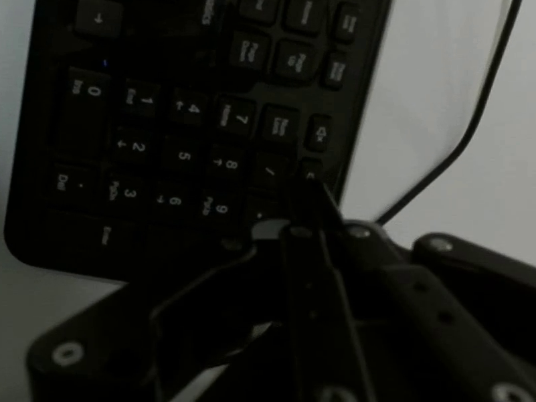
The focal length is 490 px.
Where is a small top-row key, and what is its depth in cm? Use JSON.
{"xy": [310, 168], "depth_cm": 20.6}
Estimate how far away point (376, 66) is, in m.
0.23
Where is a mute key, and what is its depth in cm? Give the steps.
Pixel: (319, 133)
Edges: (314, 151), (322, 115)
Apparent span = √((322 - 314)² + (151 - 115)²) = 37 px
Actual span ≈ 1.5 cm
Distance = focal length · actual span / apparent span = 490 · 1.5 / 37 = 19.9 cm
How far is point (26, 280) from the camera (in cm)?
21.5
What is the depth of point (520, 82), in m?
0.25
